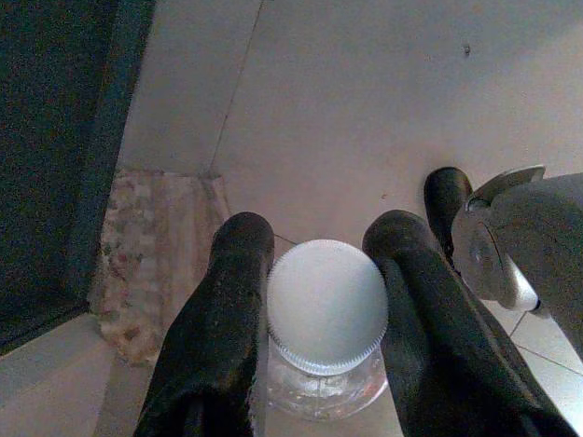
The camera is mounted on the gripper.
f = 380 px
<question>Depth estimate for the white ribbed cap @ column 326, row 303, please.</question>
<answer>Around 3.1 inches.</answer>
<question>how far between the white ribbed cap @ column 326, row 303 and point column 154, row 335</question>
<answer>Around 25.3 inches.</answer>
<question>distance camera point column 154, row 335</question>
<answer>Around 25.5 inches.</answer>
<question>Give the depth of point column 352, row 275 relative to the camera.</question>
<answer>Around 3.2 inches.</answer>
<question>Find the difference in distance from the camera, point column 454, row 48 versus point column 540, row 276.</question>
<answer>Around 13.9 inches.</answer>
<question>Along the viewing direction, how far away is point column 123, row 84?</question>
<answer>Around 23.6 inches.</answer>
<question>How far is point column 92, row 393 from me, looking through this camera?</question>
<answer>Around 25.8 inches.</answer>
